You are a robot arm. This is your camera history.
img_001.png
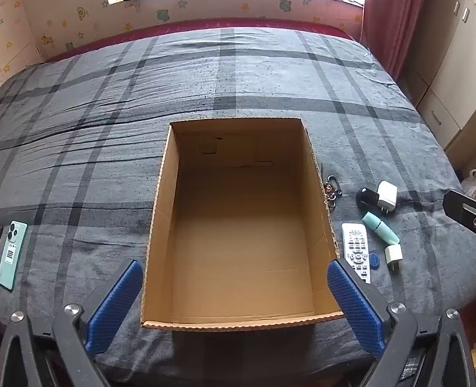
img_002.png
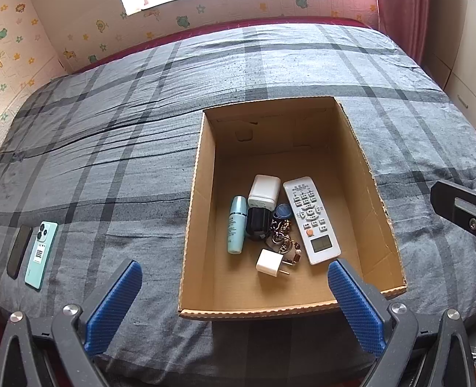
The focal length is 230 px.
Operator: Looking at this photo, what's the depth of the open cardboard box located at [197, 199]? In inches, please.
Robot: 10.3 inches.
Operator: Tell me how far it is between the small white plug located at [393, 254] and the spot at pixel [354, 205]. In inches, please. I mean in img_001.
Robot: 4.9 inches.
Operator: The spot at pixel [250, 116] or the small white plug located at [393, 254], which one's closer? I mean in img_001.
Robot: The small white plug located at [393, 254].
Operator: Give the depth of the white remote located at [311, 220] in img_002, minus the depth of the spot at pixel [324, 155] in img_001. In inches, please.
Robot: -5.7 inches.
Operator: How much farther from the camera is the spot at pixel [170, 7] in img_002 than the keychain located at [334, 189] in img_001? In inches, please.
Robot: 20.7 inches.
